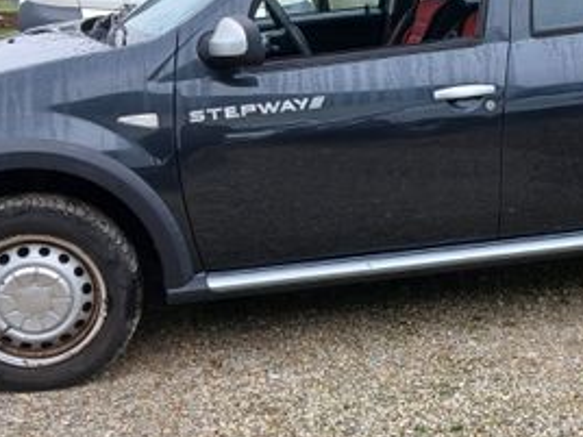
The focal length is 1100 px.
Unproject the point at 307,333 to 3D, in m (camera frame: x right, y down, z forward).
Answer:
(0.07, 0.45, 4.38)

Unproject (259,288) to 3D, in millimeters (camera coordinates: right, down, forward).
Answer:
(-110, 253, 4063)

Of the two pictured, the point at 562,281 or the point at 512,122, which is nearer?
the point at 512,122

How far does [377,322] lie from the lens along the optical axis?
4.45 metres

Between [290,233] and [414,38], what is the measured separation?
91 cm

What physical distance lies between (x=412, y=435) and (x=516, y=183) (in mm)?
1106

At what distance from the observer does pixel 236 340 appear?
4.39 metres

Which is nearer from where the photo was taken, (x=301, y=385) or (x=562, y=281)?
(x=301, y=385)

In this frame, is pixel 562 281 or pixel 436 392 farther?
pixel 562 281

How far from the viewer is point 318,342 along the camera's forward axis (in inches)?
169

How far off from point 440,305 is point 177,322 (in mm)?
1085

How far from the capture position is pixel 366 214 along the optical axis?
4.06m

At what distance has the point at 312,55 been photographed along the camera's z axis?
13.1ft

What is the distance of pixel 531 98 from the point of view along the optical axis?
4014 mm

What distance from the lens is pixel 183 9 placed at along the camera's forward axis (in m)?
4.10

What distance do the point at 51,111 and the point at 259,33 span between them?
753 mm

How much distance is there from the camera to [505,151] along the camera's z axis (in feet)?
13.3

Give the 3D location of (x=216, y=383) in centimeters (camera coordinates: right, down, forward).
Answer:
(-26, 59, 401)

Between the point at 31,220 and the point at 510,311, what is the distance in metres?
1.91

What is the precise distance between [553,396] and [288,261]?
1.08 m

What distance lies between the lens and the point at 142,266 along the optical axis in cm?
425
